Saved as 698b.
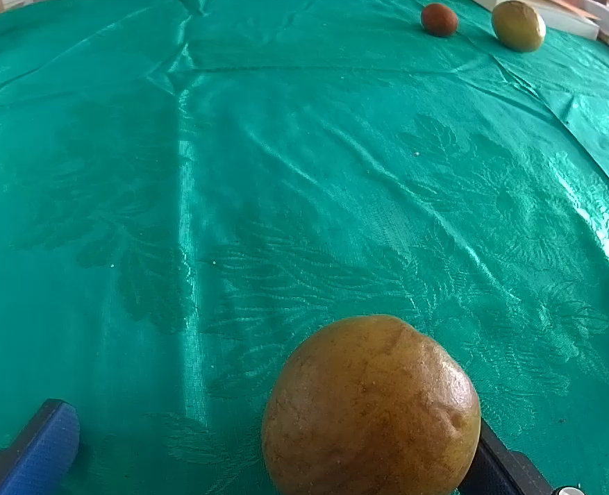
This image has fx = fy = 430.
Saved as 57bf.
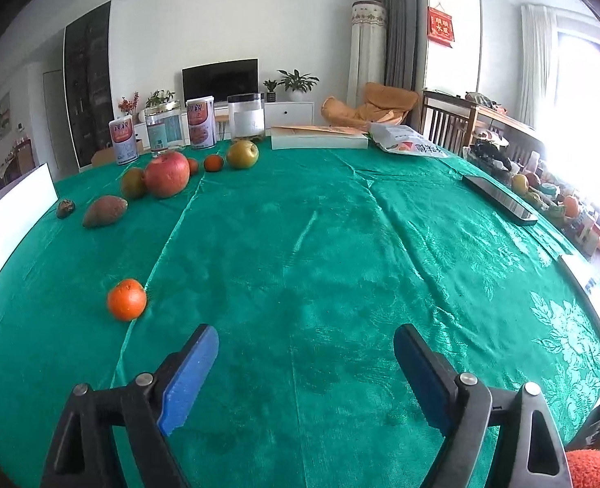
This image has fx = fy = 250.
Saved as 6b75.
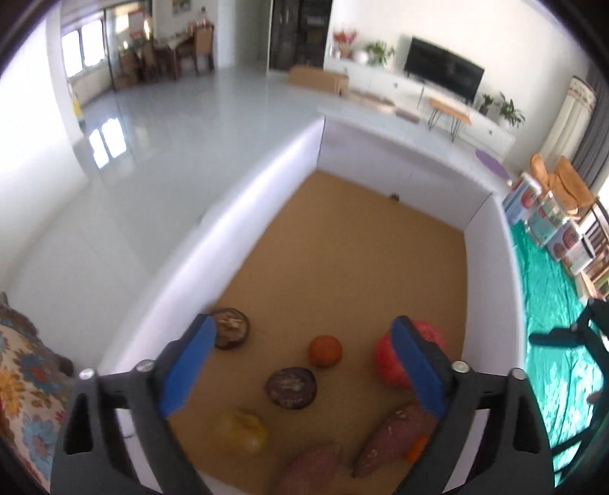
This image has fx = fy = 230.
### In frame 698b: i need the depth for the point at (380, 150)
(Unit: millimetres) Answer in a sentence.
In camera coordinates, the point at (380, 150) has a depth of 195 millimeters.

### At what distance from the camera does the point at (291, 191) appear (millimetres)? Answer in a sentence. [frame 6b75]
Looking through the camera, the point at (291, 191) is about 335 millimeters away.

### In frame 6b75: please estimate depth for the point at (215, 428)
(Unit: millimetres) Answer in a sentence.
From the look of it, the point at (215, 428) is 139 millimeters from the camera.

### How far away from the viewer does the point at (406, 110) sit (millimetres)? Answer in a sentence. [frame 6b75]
From the look of it, the point at (406, 110) is 2097 millimeters from the camera.

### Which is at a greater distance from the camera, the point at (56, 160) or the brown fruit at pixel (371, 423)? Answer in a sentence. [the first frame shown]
Looking at the point at (56, 160) and the brown fruit at pixel (371, 423), the one further back is the point at (56, 160).

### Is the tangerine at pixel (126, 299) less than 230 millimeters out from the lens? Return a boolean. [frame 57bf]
true

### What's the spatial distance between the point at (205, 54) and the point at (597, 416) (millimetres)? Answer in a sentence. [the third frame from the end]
A straight line from the point at (205, 54) to the point at (597, 416) would be 281 millimeters long.

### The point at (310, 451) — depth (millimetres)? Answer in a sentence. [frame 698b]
From the look of it, the point at (310, 451) is 73 millimeters from the camera.

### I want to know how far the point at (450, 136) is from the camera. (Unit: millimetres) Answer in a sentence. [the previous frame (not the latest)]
The depth at the point at (450, 136) is 1680 millimeters.

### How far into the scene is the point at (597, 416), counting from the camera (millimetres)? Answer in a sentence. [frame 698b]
The point at (597, 416) sits 115 millimeters from the camera.

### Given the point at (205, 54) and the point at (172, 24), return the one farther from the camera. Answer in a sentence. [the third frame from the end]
Given the point at (205, 54) and the point at (172, 24), the farther one from the lens is the point at (172, 24).

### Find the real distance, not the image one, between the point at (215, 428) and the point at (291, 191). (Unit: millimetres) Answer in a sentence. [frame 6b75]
The direct distance between the point at (215, 428) and the point at (291, 191) works out to 306 millimeters.

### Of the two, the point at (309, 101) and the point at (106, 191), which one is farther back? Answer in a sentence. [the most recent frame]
As for the point at (309, 101) and the point at (106, 191), the farther away is the point at (309, 101).

